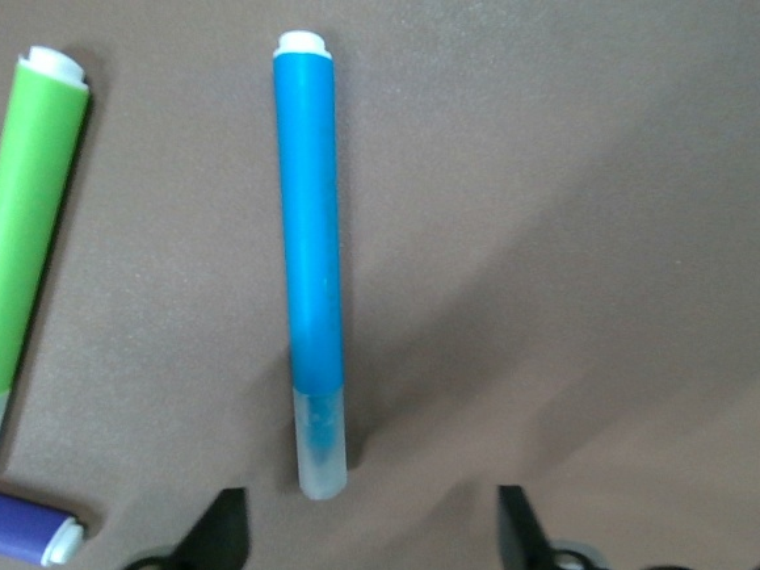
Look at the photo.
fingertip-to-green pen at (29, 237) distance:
13 cm.
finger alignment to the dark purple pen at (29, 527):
Left 11 cm, then down 0 cm.
